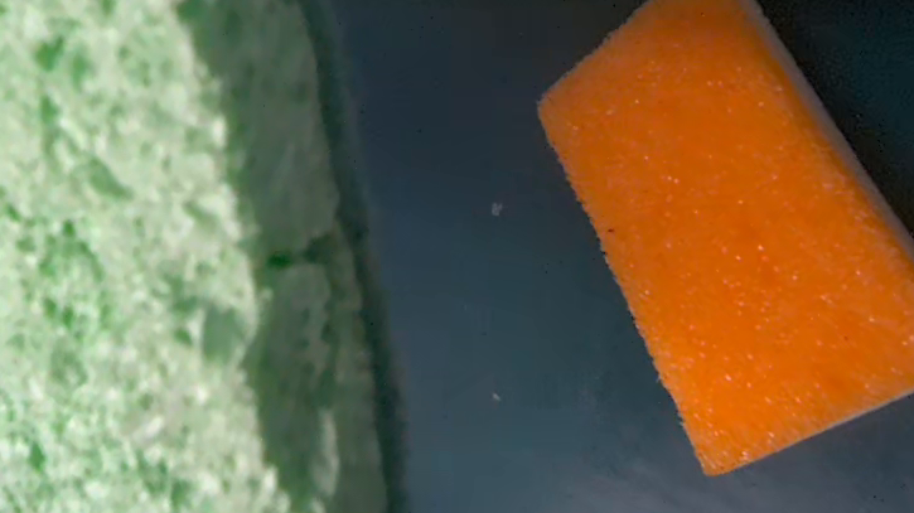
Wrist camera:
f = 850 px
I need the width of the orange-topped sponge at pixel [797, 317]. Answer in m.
Approx. 0.067 m.
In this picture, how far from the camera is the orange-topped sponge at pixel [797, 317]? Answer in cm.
Approx. 20.8 cm.
